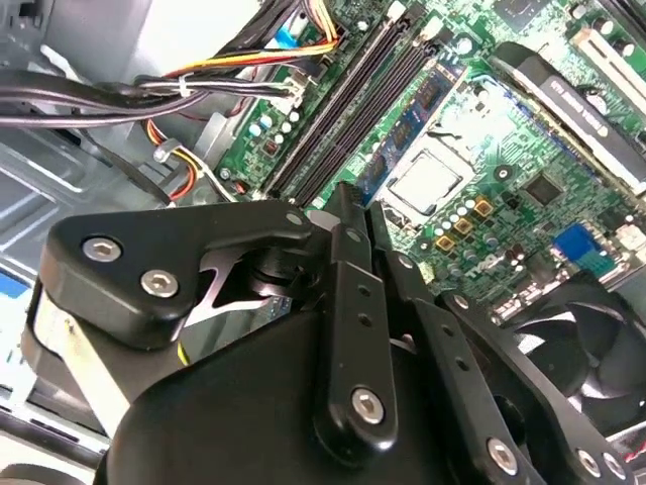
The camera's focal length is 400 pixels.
the processor socket at (x=429, y=182) distance to camera: 27cm
distance camera to the ram at (x=409, y=131): 16cm
the spot at pixel (x=278, y=369) depth estimate: 7cm
farther from lens, the spot at pixel (x=215, y=300) or the spot at pixel (x=605, y=112): the spot at pixel (x=605, y=112)
the processor socket at (x=429, y=182) to the ram at (x=409, y=131) straight line: 12cm
range to the spot at pixel (x=550, y=343): 23cm
the spot at pixel (x=79, y=444) distance from viewpoint: 21cm
